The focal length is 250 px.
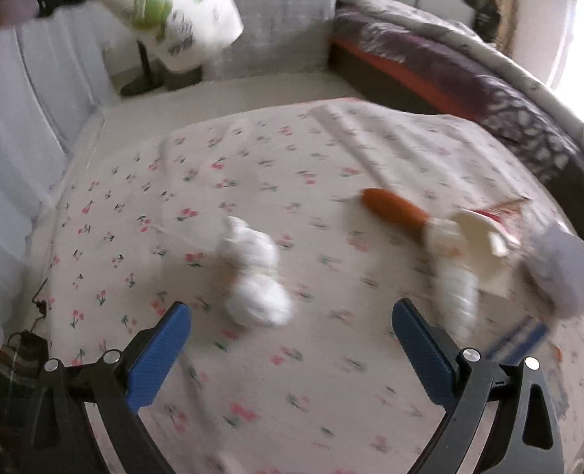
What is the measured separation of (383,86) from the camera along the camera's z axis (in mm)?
755

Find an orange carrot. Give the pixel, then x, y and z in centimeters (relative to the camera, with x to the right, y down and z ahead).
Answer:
(392, 208), at (8.1, -2.3, 18.9)

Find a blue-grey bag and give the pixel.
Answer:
(562, 270)

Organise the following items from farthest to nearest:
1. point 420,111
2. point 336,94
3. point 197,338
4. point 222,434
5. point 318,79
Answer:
point 318,79, point 336,94, point 420,111, point 197,338, point 222,434

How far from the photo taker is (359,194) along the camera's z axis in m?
0.215

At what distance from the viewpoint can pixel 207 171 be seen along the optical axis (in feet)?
0.735

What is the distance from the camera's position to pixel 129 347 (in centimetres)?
6.8

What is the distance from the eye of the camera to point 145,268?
165 mm

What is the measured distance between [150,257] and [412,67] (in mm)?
804

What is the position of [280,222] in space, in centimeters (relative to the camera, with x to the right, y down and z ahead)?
(-0.9, -1.1, 19.4)

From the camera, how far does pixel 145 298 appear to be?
15.2 cm

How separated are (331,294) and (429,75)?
692 millimetres

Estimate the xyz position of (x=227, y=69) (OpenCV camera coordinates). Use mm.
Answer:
(-303, -782, 959)

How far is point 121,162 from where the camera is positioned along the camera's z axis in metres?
0.235

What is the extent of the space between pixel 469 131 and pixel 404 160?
20.3cm

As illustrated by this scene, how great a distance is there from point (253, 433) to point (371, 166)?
243 millimetres

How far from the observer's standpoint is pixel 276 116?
284 millimetres

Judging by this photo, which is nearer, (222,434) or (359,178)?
(222,434)

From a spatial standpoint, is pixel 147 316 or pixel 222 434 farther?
pixel 147 316
